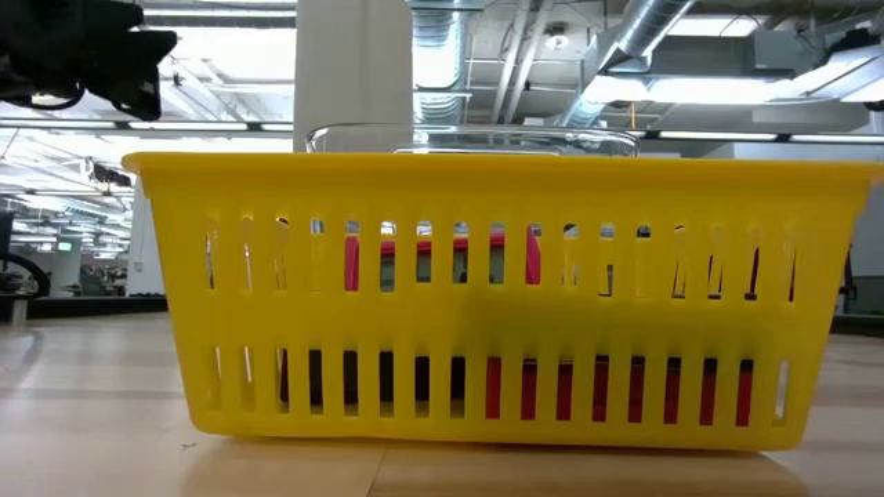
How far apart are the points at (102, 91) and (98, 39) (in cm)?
6.2
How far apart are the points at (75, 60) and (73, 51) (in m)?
0.067
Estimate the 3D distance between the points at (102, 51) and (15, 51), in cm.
7.4
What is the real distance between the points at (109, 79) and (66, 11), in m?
0.057
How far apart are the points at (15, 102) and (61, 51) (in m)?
0.103
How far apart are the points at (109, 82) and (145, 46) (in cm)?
4.3
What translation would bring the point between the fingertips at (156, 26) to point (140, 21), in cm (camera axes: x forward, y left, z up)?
-1.7, 0.1, -0.4
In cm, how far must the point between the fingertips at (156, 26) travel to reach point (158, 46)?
1.9
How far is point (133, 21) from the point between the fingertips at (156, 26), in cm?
2.0
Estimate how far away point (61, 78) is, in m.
0.347
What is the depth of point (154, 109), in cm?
41.9
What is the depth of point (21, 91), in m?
0.340
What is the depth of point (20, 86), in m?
0.331
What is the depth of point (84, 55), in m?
0.352
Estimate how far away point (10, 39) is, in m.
0.283
